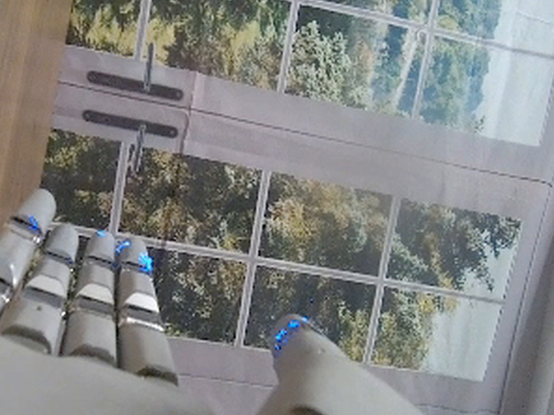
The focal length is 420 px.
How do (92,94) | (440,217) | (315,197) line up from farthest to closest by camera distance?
(440,217)
(315,197)
(92,94)

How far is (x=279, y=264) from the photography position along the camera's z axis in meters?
0.602

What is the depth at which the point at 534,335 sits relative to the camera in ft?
2.444

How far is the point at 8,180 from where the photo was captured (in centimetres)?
33.7

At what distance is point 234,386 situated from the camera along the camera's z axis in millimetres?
573

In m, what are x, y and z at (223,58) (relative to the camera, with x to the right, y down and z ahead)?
(-0.076, -0.180, 0.578)

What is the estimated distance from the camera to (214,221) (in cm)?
56.8

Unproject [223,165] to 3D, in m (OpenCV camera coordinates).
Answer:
(-0.075, -0.052, 0.574)

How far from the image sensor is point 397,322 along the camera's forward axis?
0.668m

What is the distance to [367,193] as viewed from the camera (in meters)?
0.651

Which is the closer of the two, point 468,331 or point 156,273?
point 156,273

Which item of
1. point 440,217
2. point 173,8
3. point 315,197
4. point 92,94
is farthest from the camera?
point 440,217

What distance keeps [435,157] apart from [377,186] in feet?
0.302

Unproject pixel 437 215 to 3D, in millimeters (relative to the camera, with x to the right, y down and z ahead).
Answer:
(215, 16, 689)

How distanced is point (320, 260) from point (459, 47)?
0.332 metres

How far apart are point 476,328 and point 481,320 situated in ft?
0.043

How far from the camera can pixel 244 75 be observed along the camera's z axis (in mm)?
588

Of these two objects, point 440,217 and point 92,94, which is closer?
point 92,94

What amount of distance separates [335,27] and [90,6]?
1.070 feet

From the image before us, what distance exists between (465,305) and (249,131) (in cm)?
40.1

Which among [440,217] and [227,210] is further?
[440,217]

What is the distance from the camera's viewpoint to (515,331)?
2.411ft

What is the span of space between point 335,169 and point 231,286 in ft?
0.689
